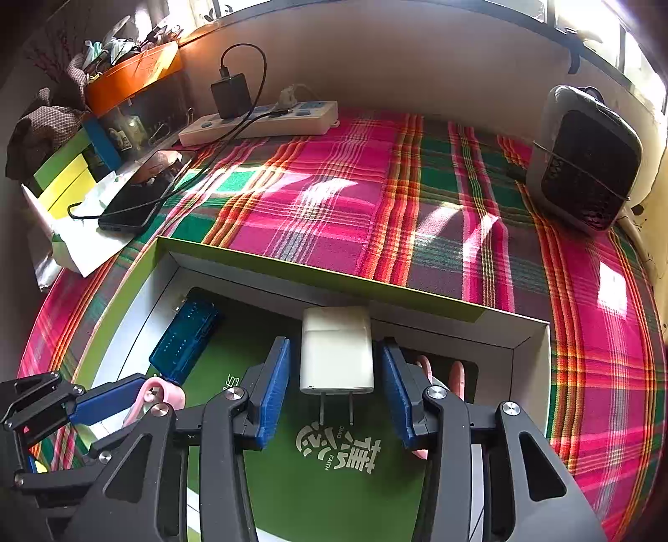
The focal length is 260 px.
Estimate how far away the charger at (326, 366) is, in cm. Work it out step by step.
Real size ~ 3.2 cm
Edges: (300, 366), (372, 366)
Size in the image = 372 - 300 = 72 px
Distance = focal length * real size / size in the image = 260 * 3.2 / 72 = 11.6 cm
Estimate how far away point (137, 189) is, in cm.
22.8
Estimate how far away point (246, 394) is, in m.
0.078
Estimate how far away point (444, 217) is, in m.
0.181
